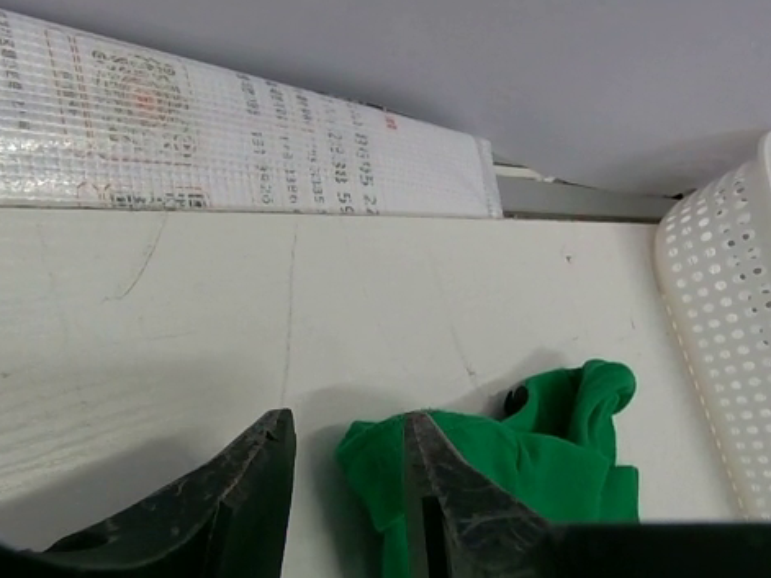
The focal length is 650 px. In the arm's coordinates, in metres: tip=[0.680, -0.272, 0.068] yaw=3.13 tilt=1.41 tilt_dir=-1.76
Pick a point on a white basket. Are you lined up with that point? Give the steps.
White basket: pixel (752, 365)
Spot straight below the gripper: (247, 457)
Gap right in the picture: about 0.353 m
Gap up in the picture: about 0.124 m
Picture right, in the arm's axes = (cos(yaw), sin(yaw)) = (cos(3.13), sin(3.13)) = (-1.000, 0.012)
Picture up, in the arm's axes = (-sin(yaw), cos(yaw)) = (-0.012, -1.000)
Move = gap right * picture right + gap up * picture up = 0.353 * (-1.000, 0.012) + 0.124 * (-0.012, -1.000) = (-0.354, -0.120) m
New position = tip + move = (0.680, -0.272) + (-0.354, -0.120) = (0.326, -0.392) m
Length of the move = sqrt((-0.354)^2 + (-0.120)^2) = 0.374 m
Lined up (within 0.02 m)? 0.374 >= 0.02, so no
